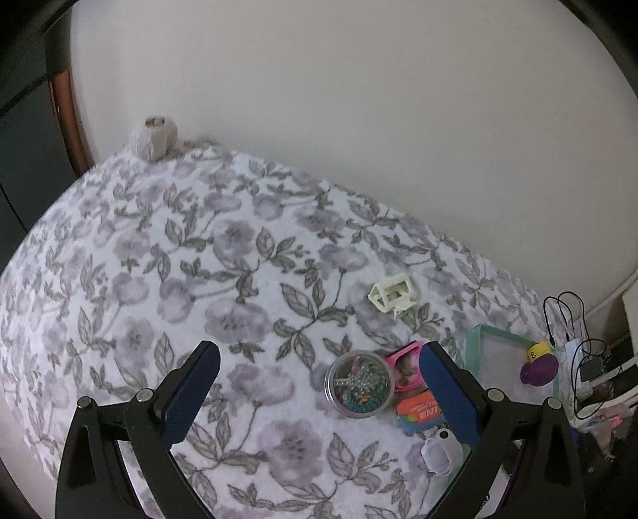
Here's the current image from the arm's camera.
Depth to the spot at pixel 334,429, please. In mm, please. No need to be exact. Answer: about 210 millimeters
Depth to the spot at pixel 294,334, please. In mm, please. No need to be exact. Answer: about 260 millimeters
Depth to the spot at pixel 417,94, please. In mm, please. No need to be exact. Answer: about 276 millimeters
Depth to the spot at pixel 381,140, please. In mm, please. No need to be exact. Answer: about 358 millimeters
